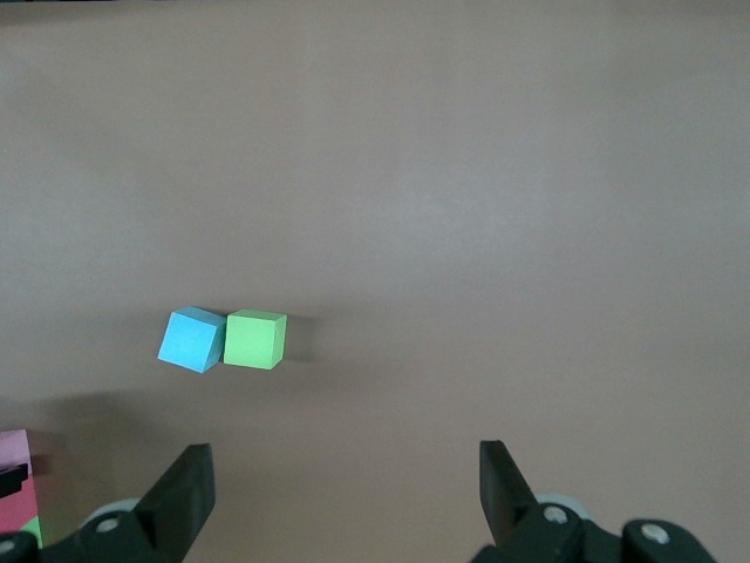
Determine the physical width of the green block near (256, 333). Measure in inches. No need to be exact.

roughly 3 inches

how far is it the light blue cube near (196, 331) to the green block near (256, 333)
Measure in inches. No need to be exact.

roughly 3 inches

